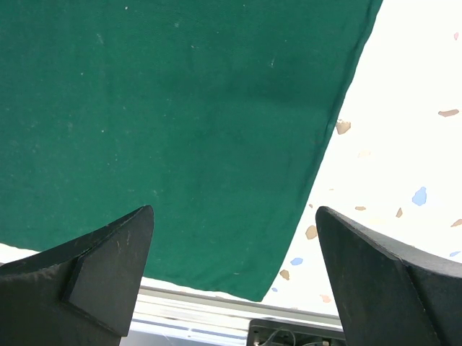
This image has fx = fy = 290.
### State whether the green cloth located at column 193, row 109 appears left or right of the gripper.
left

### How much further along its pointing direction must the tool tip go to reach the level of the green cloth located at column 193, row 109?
0.106 meters

